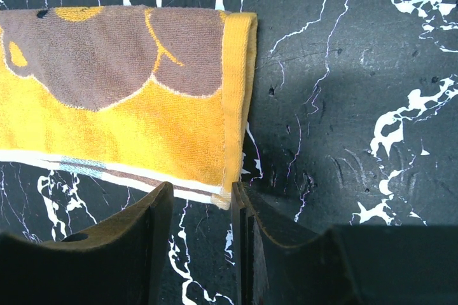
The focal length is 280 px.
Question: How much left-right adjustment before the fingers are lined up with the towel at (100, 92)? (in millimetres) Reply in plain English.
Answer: With respect to the gripper tips, the lateral displacement of the towel at (100, 92) is 77 mm to the left.

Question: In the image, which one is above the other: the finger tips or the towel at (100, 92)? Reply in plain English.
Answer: In the image, the towel at (100, 92) is above the finger tips.

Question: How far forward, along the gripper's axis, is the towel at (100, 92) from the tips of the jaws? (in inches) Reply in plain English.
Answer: The remaining forward travel before the fingers are even with the towel at (100, 92) is 3.4 in.

